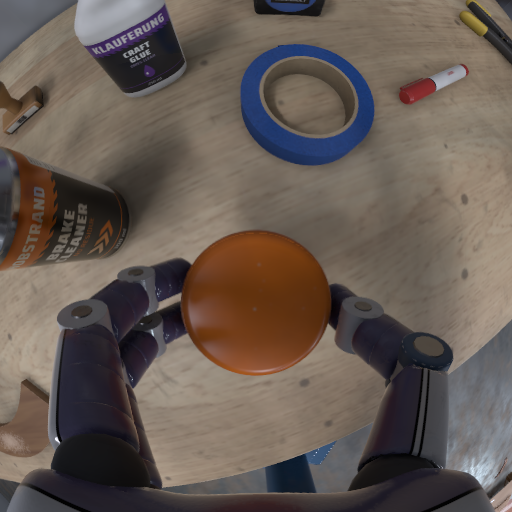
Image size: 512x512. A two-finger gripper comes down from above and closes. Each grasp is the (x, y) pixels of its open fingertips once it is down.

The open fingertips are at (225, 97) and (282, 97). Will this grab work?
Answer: Yes

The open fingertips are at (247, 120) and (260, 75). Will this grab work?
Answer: No

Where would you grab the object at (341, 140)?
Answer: [[234, 79], [279, 94]]

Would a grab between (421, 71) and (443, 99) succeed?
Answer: Yes

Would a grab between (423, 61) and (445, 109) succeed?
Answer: Yes

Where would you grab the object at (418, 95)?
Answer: [[425, 70], [445, 97]]

